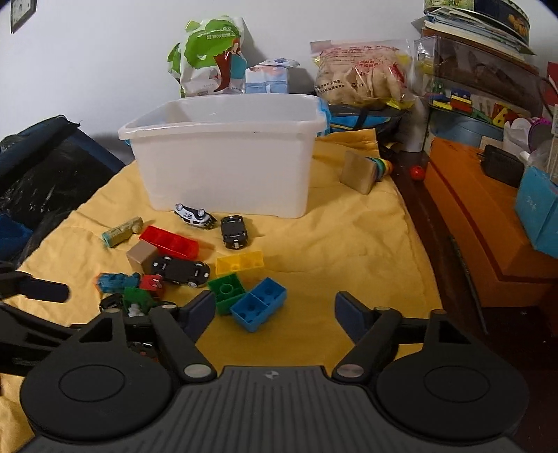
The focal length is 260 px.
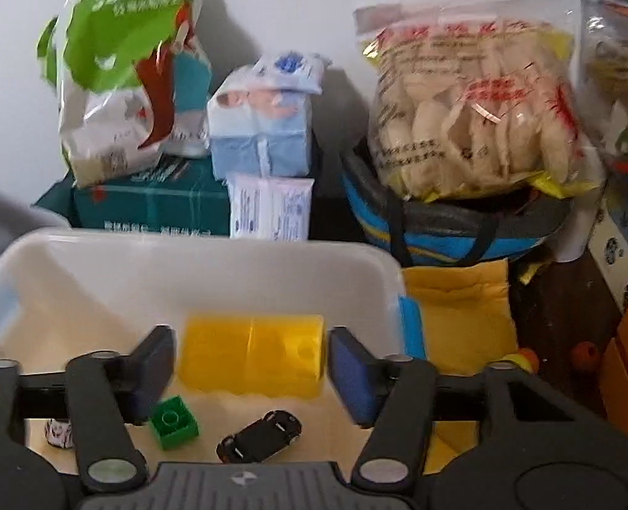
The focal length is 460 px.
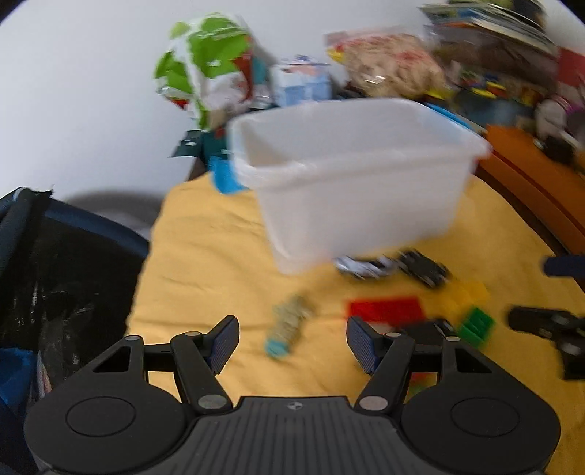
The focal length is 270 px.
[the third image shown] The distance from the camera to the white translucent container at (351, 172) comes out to 9 inches.
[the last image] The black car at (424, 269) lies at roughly 11 inches from the camera.
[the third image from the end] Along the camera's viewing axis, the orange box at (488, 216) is 10 inches out.
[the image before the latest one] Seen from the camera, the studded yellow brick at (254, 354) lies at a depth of 5 inches.
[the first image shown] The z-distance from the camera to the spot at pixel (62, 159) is 29 inches.
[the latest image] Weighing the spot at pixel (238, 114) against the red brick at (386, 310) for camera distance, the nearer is the red brick at (386, 310).
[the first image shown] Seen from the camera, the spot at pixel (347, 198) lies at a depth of 16 inches.
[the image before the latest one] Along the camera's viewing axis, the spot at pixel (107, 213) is 20 inches out.
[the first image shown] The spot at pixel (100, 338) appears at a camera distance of 3 inches.
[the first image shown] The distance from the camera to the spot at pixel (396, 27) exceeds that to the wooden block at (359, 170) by 4 inches.
